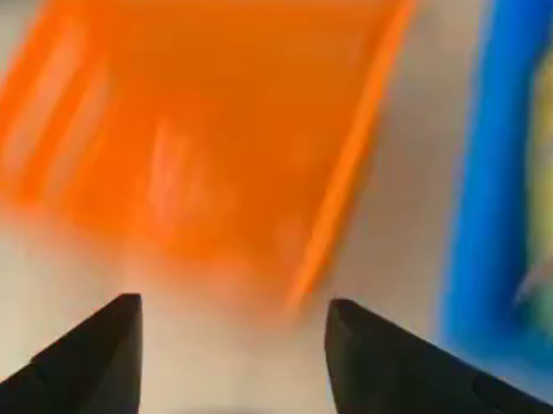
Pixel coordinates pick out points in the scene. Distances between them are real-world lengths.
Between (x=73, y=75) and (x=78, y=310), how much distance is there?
0.10 metres

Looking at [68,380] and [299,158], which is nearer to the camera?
[68,380]

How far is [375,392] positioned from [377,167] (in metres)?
0.14

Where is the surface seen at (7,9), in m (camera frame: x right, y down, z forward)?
(-0.168, -0.125, 0.331)

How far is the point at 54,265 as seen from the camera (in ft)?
0.80

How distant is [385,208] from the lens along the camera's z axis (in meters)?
0.21

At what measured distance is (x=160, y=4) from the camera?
227 mm

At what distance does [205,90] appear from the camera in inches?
9.85

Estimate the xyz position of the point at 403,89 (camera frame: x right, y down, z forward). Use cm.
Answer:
(4.8, -4.6, 23.4)

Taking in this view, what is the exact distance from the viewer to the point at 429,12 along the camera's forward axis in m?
0.24

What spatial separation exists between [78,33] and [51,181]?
0.07 m

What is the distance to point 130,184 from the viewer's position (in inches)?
9.51

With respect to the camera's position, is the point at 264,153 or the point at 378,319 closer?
the point at 378,319

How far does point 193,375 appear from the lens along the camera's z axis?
20.5 cm

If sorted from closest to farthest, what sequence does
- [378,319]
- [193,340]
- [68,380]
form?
[68,380] < [378,319] < [193,340]

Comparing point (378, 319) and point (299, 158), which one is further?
point (299, 158)

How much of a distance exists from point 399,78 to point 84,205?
0.470 feet

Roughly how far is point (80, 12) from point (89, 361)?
200mm

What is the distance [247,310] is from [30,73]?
0.13 meters

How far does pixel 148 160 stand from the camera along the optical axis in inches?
9.61

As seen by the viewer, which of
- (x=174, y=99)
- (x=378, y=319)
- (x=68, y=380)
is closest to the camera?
(x=68, y=380)

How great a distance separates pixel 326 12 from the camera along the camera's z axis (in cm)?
20.5

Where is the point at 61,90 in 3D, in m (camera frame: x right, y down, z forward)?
(-0.092, -0.050, 0.231)
